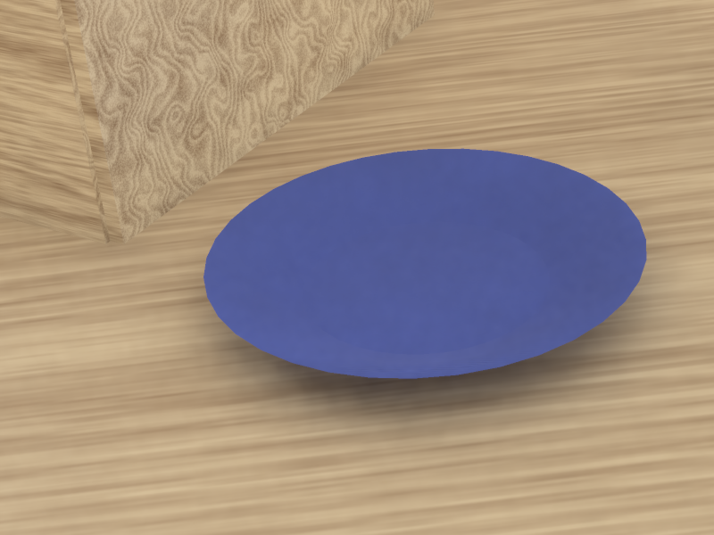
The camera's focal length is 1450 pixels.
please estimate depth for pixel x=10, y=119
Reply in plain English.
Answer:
The range from the camera to pixel x=10, y=119 is 718 mm.
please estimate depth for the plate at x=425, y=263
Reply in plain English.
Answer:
The range from the camera to the plate at x=425, y=263 is 674 mm.
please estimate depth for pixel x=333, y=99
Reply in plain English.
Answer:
The range from the camera to pixel x=333, y=99 is 849 mm.
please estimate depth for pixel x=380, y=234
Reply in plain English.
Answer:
The range from the camera to pixel x=380, y=234 is 701 mm.
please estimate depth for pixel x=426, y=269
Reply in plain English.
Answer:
The range from the camera to pixel x=426, y=269 is 669 mm.
